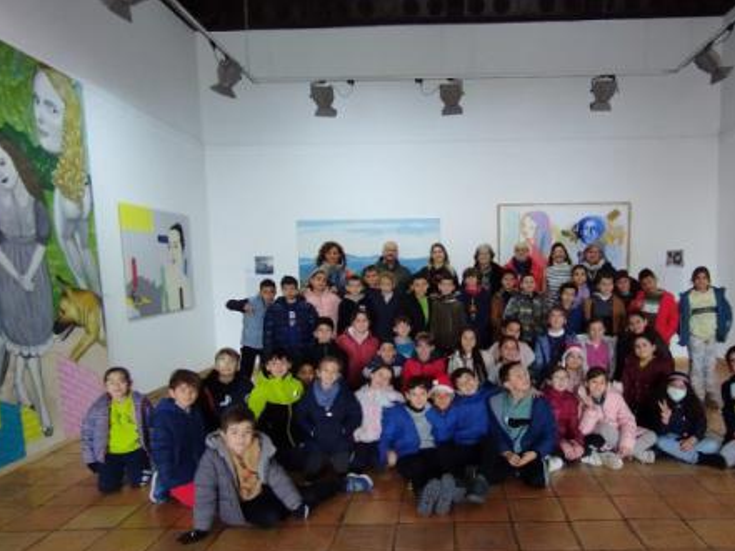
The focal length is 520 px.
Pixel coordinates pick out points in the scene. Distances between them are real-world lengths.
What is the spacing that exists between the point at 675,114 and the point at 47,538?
312 inches

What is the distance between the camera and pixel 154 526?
3186 millimetres

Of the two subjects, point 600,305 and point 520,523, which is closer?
point 520,523

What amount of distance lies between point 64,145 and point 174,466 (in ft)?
10.1

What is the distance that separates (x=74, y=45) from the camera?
5.35 meters

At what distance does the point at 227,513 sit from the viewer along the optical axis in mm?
3032

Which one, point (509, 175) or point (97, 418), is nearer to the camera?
point (97, 418)

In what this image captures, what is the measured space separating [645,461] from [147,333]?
511cm

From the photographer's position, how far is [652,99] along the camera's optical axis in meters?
6.84

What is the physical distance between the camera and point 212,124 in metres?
7.82

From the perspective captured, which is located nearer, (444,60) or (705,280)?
(705,280)

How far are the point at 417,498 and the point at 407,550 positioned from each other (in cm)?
62

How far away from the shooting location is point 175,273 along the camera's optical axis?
22.5ft

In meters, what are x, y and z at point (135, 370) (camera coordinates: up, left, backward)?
(-1.01, 2.31, -5.74)

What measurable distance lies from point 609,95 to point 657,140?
1.03m

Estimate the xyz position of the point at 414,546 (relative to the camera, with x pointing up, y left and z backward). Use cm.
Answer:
(-145, -25, -265)

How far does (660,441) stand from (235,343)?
5821 millimetres

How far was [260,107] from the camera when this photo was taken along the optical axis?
305 inches

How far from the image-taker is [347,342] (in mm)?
4688

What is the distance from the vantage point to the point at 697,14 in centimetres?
651

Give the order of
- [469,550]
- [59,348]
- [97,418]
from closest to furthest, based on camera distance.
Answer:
[469,550] → [97,418] → [59,348]

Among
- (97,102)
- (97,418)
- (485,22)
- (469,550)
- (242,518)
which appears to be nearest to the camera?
(469,550)

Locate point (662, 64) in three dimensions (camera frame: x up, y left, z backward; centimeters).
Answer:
(277, -390, -667)
